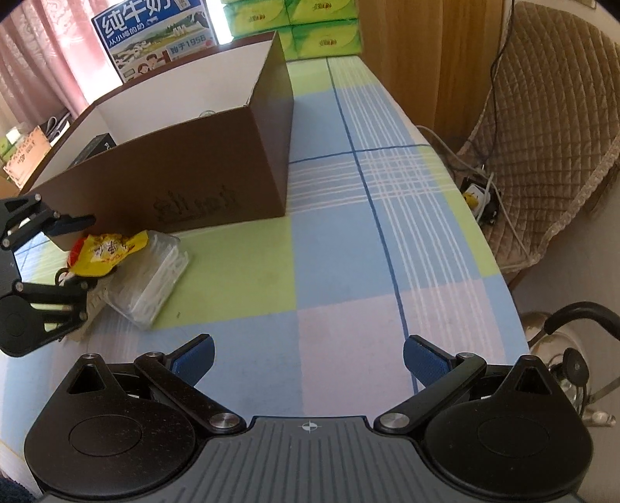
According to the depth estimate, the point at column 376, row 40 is 53.1 cm from the camera.
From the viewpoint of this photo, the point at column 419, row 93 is 66.5 cm away.
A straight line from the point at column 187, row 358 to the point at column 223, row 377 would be 10.6 cm long.
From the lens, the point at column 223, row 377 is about 19.4 cm away.
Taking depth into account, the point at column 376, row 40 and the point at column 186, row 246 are 65.7 cm apart.
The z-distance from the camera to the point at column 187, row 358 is 10.0 cm.
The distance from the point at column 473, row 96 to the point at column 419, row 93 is 18.8 cm.
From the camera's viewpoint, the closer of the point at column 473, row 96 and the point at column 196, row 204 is the point at column 196, row 204.
